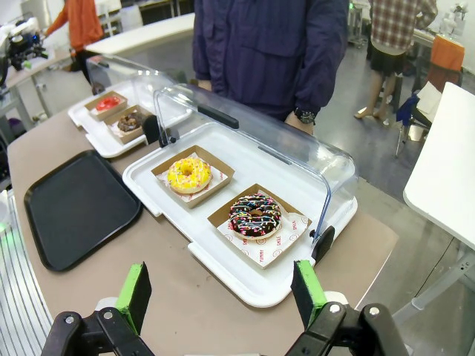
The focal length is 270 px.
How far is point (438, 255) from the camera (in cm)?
130.0
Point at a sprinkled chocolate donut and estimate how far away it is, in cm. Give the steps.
Pixel: (254, 215)
Opposite edges: (229, 216), (280, 216)
Apparent size = 280 - 229 = 51 px
True size ≈ 9.1 cm
Distance = focal length * true size / apparent size = 270 * 9.1 / 51 = 48.2 cm
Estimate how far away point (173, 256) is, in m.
0.464
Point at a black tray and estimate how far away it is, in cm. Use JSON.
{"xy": [82, 204], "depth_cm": 55.9}
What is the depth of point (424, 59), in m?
2.579
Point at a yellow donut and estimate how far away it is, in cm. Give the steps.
Pixel: (190, 176)
Opposite edges: (168, 175), (211, 175)
Apparent size = 211 - 168 = 43 px
True size ≈ 9.5 cm
Distance = focal length * true size / apparent size = 270 * 9.5 / 43 = 59.7 cm
